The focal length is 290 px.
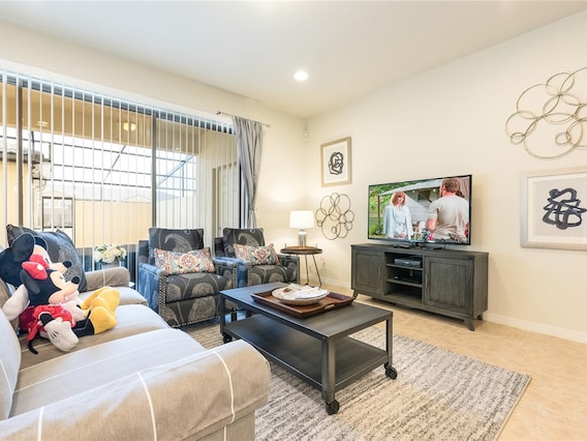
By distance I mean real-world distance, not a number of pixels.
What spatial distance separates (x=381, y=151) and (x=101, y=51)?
134 inches

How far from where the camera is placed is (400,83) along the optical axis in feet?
12.2

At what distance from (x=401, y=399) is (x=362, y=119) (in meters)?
3.53

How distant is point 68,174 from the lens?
10.3 ft

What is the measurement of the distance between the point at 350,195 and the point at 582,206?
2516 mm

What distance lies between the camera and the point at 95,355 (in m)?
1.26

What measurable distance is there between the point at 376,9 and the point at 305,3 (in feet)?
1.98

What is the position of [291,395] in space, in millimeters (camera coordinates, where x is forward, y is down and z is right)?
(1730, 1032, -6)

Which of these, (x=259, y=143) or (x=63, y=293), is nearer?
(x=63, y=293)

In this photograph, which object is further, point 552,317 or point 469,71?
point 469,71

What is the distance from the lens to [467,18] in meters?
2.51

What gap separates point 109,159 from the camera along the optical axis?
3370mm

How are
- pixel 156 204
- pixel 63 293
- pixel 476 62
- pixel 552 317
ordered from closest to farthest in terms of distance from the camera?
pixel 63 293, pixel 552 317, pixel 476 62, pixel 156 204

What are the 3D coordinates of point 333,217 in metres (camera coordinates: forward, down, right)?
(4.60, -0.04, 0.63)

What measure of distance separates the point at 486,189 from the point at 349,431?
2657mm

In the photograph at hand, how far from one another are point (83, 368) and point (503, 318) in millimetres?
3381

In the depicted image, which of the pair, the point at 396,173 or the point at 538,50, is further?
the point at 396,173

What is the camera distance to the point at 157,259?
2933mm

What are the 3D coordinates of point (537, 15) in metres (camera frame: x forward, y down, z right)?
(2.47, -1.77, 2.12)

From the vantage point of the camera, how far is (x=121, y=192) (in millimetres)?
3463

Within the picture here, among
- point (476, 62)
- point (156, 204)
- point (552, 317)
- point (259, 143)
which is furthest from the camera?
point (259, 143)

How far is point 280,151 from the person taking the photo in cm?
473

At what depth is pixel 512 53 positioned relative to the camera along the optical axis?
9.16ft
